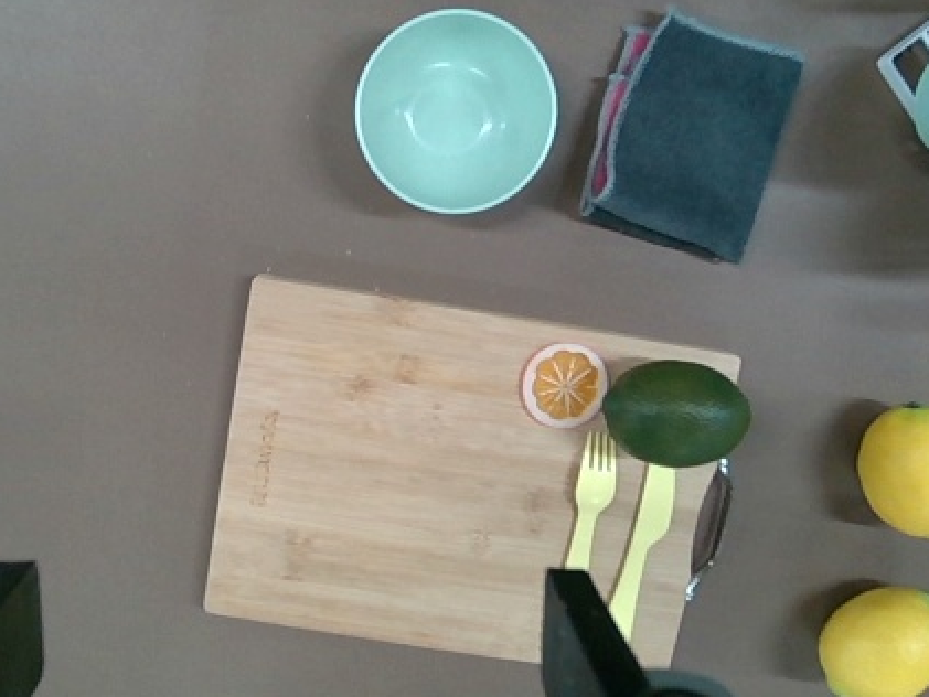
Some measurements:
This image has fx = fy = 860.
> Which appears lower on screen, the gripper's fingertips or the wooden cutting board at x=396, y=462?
the gripper's fingertips
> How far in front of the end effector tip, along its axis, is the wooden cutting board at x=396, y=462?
around 0.400 meters
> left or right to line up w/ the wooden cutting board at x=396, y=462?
right
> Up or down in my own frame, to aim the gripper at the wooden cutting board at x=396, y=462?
down
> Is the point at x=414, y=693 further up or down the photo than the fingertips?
down
